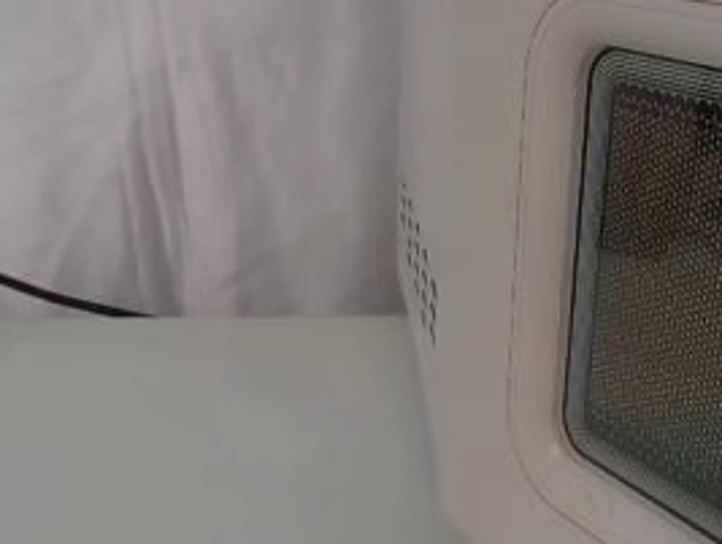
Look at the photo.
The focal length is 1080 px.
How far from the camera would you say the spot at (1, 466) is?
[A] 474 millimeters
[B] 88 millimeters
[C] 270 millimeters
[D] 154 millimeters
[A]
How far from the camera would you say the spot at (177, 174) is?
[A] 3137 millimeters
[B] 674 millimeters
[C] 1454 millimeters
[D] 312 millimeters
[B]
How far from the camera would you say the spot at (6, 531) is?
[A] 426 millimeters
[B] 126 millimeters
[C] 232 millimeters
[A]
